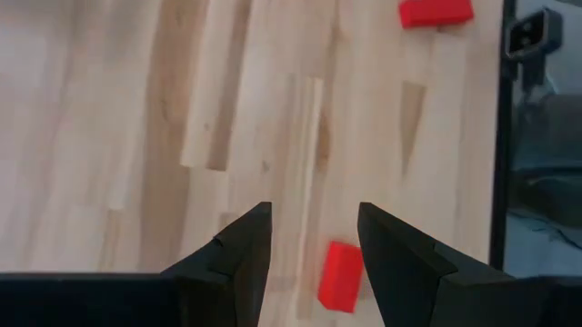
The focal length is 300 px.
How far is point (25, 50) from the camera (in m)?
0.264
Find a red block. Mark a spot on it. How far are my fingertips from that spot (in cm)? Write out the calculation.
Where the fingertips would meet: pixel (320, 217), depth ≈ 11.0 cm
Red block: pixel (344, 262), depth ≈ 28.0 cm
Forward = object depth - fingertip depth = 28.0 - 11.0 = 17.0 cm
Right of the fingertips ≈ 3.9 cm
Down from the fingertips ≈ 7.2 cm
Total distance = sqrt(forward^2 + right^2 + down^2) = sqrt(17.0^2 + 3.9^2 + 7.2^2) = 18.9 cm
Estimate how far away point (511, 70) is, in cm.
36.7
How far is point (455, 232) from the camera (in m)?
0.344
